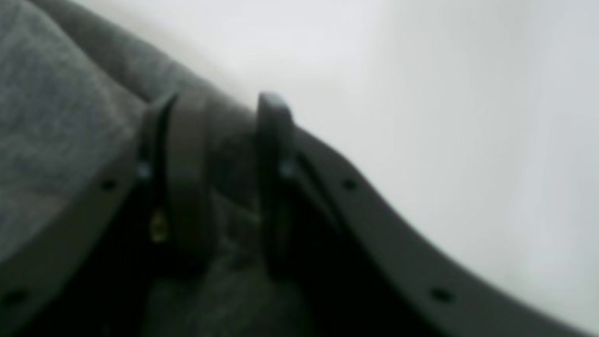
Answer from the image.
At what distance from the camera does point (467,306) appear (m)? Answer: 0.060 m.
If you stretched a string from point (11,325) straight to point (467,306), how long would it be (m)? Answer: 0.058 m.
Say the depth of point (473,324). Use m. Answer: 0.057 m.
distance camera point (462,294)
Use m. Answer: 0.062 m.
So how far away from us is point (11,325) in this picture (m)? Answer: 0.048 m.
